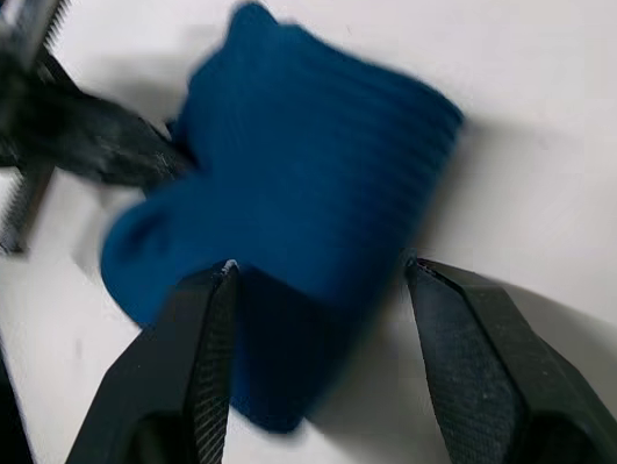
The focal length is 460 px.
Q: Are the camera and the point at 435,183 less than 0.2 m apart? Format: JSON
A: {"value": true}
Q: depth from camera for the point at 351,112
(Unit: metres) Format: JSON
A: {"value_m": 0.10}
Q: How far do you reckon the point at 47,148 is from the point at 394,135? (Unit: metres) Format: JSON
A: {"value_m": 0.14}
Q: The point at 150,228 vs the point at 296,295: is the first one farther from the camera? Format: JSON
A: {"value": true}
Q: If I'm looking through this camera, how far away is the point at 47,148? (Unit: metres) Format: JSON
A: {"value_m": 0.16}
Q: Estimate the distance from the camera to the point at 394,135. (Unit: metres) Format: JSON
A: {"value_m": 0.09}
